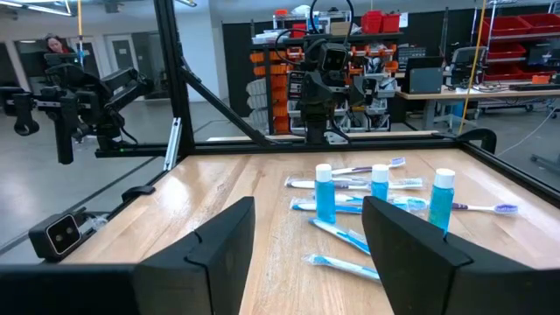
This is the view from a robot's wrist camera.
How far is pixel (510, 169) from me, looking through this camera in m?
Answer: 0.55
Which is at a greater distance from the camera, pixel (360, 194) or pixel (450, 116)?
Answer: pixel (450, 116)
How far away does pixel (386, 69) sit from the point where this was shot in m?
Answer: 2.25
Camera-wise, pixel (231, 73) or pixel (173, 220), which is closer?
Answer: pixel (173, 220)
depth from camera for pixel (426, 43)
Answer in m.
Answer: 4.53
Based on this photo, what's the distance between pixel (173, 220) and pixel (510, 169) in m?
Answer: 0.64
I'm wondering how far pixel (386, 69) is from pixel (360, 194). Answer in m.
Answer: 2.02
